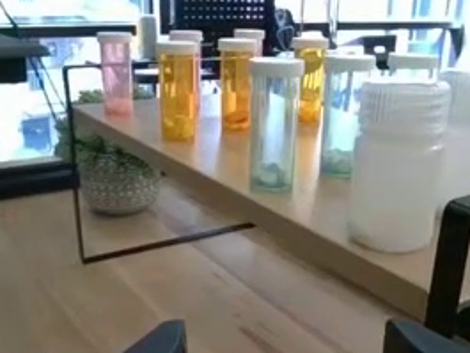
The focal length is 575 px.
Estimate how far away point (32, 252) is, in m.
0.565
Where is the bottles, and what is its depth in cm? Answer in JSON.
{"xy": [274, 109], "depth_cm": 27.0}
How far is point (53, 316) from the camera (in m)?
0.456
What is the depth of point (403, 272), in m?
0.204
